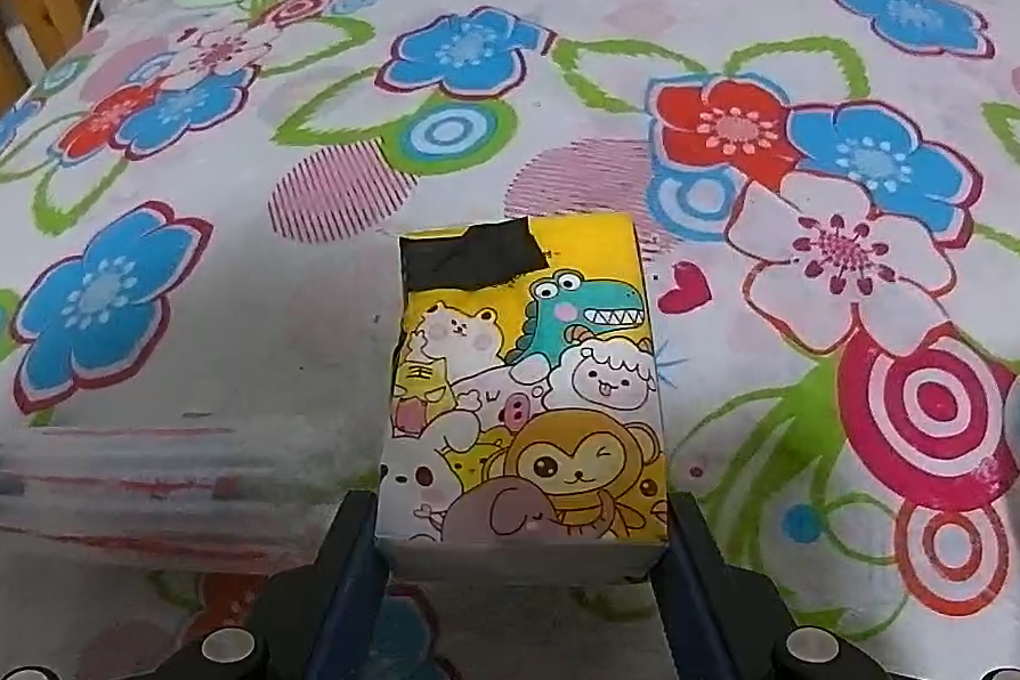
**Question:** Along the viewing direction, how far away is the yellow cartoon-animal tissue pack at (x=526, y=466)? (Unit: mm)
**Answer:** 113

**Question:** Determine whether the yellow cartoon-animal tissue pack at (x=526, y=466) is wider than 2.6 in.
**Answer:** Nope.

